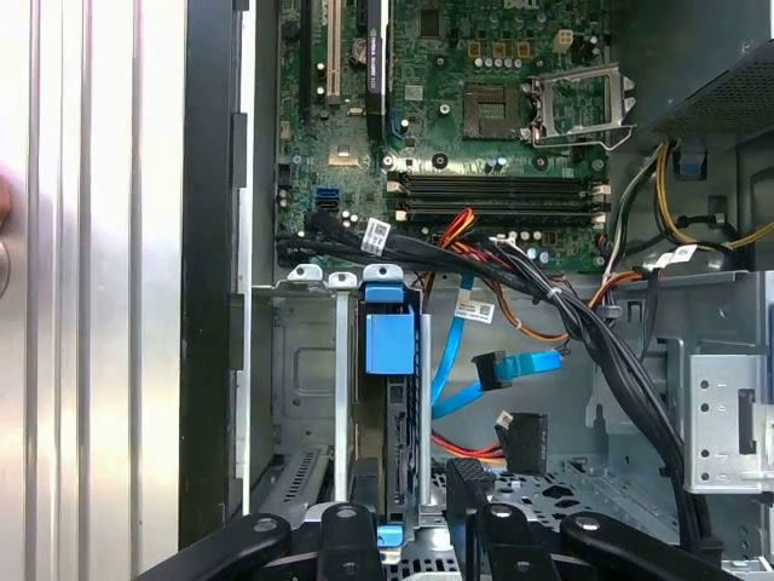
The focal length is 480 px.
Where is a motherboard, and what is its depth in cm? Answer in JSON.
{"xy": [409, 105], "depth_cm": 35.6}
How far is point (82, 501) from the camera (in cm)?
36.3
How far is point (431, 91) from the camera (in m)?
0.36
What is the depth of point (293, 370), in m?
0.36
